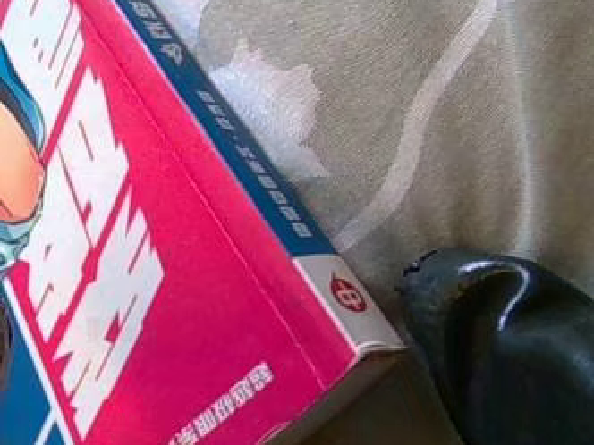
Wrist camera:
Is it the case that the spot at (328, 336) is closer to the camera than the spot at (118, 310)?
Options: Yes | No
Yes
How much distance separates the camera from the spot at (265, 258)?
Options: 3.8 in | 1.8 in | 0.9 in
3.8 in
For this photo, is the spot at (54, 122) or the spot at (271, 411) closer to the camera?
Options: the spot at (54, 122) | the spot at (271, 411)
the spot at (271, 411)
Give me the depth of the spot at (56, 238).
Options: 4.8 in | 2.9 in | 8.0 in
4.8 in
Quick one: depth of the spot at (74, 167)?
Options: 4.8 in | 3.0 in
4.8 in
